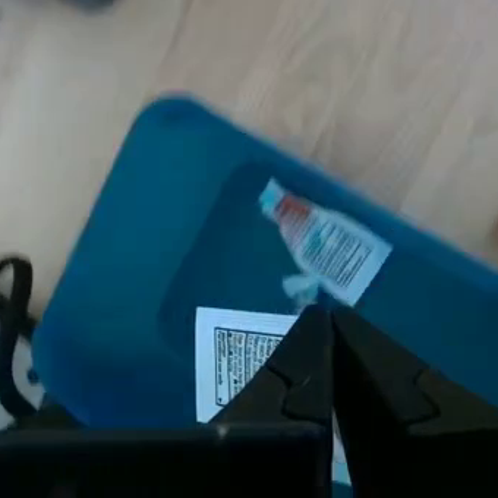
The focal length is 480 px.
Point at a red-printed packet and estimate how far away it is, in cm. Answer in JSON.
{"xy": [324, 245], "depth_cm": 20.6}
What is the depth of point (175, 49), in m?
0.24
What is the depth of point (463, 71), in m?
0.19
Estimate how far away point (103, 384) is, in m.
0.22
